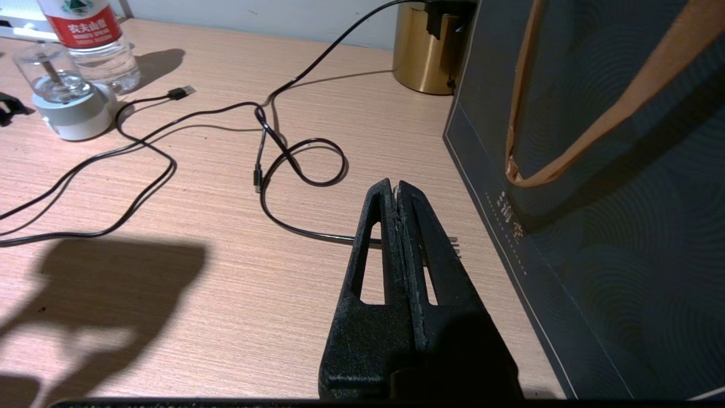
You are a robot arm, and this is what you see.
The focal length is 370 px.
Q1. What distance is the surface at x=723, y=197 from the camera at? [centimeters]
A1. 15.4 cm

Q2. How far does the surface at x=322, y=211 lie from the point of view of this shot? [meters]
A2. 0.373 m

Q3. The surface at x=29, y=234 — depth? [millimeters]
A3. 333 mm

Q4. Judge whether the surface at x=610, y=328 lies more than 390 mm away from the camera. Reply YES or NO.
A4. NO

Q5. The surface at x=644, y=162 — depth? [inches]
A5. 7.4 in

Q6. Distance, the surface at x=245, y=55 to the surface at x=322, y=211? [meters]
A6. 0.342 m

